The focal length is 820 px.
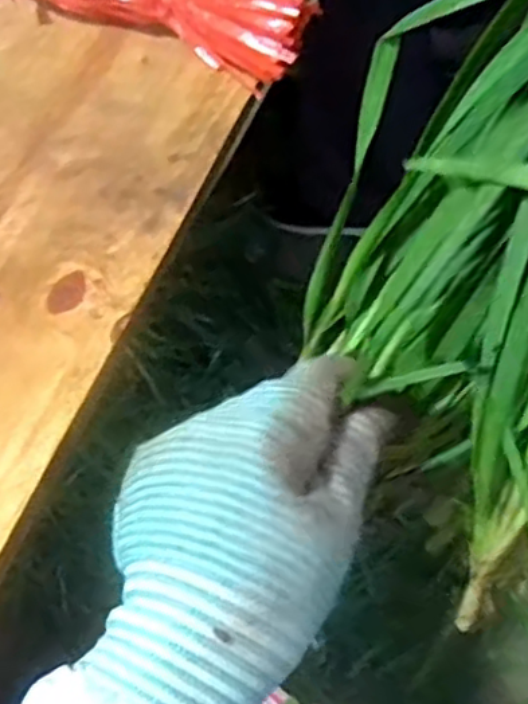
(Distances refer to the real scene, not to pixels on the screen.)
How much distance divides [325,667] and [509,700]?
19.0 cm

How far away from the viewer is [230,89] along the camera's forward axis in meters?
0.500

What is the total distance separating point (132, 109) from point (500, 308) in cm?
30.0

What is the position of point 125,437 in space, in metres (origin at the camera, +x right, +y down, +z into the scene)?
(-0.174, 0.107, 1.018)

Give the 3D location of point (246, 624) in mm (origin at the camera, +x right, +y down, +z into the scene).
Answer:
(-5, 79, 236)

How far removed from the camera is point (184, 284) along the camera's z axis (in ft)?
3.991

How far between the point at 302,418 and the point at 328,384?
0.061 ft

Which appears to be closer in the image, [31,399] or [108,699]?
[108,699]

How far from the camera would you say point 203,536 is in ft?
0.790

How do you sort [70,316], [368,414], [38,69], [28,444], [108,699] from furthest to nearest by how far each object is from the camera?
1. [38,69]
2. [70,316]
3. [28,444]
4. [368,414]
5. [108,699]

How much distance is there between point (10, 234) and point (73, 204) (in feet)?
0.125

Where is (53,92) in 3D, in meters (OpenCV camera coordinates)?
(-0.129, -0.158, 0.500)

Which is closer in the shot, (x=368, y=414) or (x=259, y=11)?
(x=368, y=414)

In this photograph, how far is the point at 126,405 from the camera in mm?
1033

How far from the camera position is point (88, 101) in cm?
49.4

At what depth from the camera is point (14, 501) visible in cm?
33.2

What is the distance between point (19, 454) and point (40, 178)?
0.586ft

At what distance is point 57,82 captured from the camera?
506 millimetres

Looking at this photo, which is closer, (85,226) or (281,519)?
(281,519)

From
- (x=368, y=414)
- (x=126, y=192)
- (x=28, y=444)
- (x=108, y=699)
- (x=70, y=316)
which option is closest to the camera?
(x=108, y=699)

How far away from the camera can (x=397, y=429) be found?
281mm

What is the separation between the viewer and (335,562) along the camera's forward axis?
0.248 m

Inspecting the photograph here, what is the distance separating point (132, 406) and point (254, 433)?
809 millimetres
